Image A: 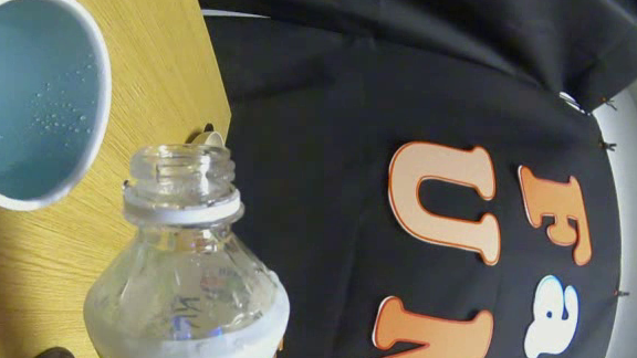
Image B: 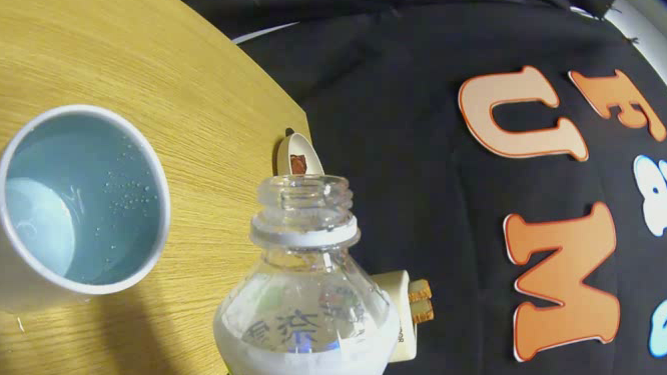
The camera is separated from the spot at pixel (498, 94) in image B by 77.4 cm.
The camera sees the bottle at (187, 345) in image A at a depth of 6.9 cm.
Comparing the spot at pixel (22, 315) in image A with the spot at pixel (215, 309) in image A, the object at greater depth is the spot at pixel (22, 315) in image A.
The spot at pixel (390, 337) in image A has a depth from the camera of 67.6 cm.
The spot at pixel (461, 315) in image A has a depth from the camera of 72.3 cm.
